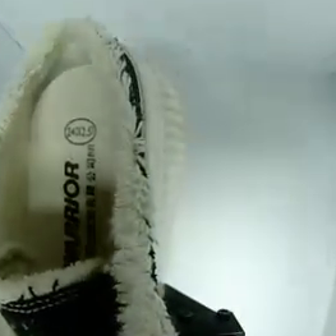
Depth reading at the white box located at [266, 197]?
(A) 20.9cm
(B) 38.2cm

A

From the camera, how far is the point at [58, 117]?
(A) 15.5cm
(B) 10.2cm

B

Guess how far the point at [202, 26] is from the lens.
(A) 21.9cm
(B) 11.6cm

A

Please give distance of the point at [187, 22] from the white box located at [266, 197].
(A) 16.6cm
(B) 30.6cm

A

Tell me how far into the scene the point at [265, 11] sits, measured from the camera.
(A) 42.3cm
(B) 20.5cm

B

Report the depth value at the point at [187, 22].
(A) 36.5cm
(B) 21.9cm

B

